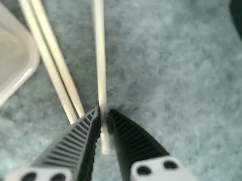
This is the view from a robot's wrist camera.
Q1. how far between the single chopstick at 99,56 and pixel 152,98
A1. 4.8 cm.

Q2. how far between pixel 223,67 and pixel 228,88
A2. 1.5 cm.

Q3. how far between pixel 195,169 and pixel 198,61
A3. 7.7 cm.

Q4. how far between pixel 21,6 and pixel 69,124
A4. 9.0 cm.

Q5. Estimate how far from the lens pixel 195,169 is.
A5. 12.4 cm.

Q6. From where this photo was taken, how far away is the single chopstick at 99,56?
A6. 11.7 cm.

